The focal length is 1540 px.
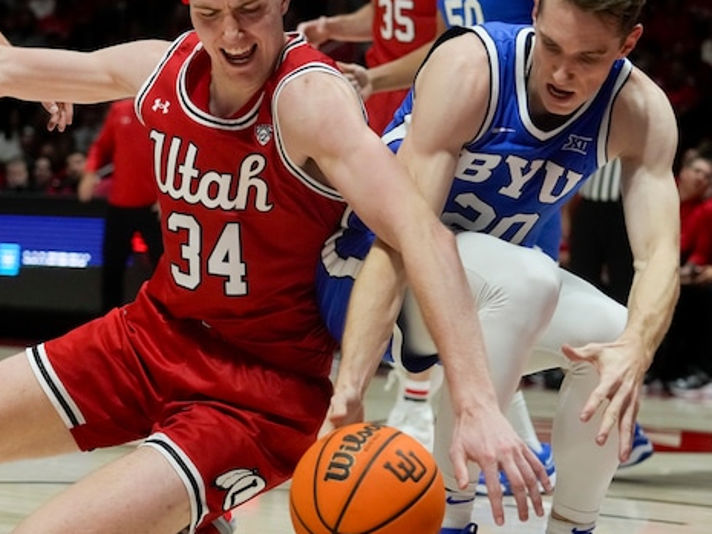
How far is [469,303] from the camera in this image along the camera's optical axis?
3225 millimetres

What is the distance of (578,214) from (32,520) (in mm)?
6789

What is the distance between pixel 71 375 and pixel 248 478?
529mm

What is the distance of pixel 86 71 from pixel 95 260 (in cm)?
772

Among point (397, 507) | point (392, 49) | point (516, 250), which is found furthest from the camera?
point (392, 49)

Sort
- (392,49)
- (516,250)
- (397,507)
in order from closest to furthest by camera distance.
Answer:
(397,507)
(516,250)
(392,49)

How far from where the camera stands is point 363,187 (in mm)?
3376

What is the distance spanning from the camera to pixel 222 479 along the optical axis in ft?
12.1

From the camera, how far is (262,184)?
12.2 ft

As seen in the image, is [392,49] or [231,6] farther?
[392,49]

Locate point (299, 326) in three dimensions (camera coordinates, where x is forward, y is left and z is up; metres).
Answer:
(3.87, 0.14, -0.15)

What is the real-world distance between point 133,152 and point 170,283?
6.68 metres

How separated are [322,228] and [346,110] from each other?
1.27ft

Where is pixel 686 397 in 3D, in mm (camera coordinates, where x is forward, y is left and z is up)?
(10770, -2283, -900)

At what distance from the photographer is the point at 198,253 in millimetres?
3839

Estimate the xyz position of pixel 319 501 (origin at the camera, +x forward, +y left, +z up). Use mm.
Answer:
(3118, 74, -473)

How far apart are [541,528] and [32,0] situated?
15352mm

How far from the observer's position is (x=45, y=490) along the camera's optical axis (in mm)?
5397

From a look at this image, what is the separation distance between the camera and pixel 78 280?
11.5 meters

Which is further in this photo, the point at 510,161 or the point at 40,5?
the point at 40,5

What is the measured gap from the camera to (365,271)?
3367 mm

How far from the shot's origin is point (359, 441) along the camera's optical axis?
315 centimetres

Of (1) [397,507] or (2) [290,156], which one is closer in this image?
(1) [397,507]
